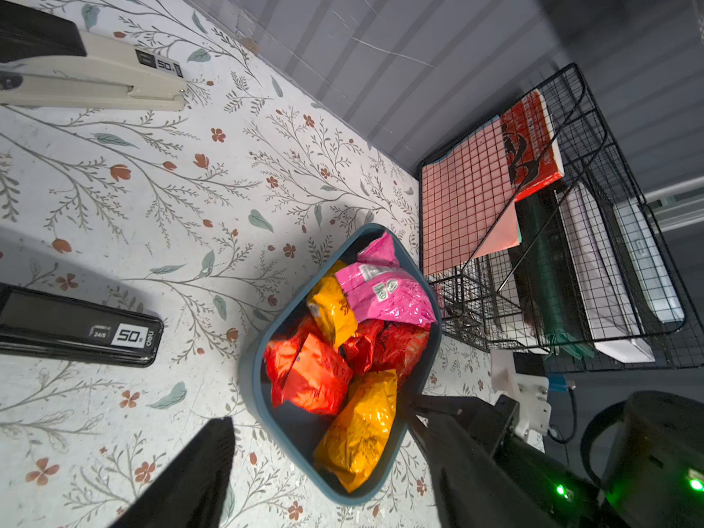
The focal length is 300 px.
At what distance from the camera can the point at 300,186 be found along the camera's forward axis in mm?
373

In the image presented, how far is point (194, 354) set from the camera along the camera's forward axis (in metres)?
0.241

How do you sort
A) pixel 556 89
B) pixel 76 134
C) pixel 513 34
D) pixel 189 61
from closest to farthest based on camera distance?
1. pixel 76 134
2. pixel 189 61
3. pixel 513 34
4. pixel 556 89

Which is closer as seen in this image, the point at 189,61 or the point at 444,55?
the point at 189,61

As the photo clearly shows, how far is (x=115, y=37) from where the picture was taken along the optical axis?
0.874 feet

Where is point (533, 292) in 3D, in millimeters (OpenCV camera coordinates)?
(308, 46, 540)

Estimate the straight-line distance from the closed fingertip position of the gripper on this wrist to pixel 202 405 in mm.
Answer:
192

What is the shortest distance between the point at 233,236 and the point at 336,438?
0.665 ft

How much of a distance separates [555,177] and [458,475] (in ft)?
1.359

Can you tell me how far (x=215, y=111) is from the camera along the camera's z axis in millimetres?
318

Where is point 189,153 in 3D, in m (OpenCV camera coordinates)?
(-0.166, -0.104, 0.285)

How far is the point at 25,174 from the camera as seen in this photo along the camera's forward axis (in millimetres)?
196

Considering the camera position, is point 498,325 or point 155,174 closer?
point 155,174

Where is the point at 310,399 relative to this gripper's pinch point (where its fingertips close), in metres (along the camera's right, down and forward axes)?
(-0.030, 0.064, 0.170)

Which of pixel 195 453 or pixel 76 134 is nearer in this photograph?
pixel 195 453

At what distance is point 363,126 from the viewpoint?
0.515 meters

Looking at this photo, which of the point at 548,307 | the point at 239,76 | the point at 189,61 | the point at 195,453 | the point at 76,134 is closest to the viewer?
the point at 195,453

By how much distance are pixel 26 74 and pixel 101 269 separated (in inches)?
5.82

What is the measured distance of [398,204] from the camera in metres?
0.507

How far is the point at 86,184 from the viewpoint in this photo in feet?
0.720

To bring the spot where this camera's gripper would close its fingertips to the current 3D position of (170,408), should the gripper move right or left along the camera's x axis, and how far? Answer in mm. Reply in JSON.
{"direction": "left", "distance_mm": 135}

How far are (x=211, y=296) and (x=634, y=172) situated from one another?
761 mm

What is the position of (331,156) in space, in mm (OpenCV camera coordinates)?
(-31, -145, 428)

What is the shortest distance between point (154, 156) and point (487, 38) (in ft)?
1.474

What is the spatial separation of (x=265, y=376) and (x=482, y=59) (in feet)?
1.619

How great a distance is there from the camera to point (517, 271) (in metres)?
0.574

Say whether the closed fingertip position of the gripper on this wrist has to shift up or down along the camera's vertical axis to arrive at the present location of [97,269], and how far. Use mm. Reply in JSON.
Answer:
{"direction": "up", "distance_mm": 47}
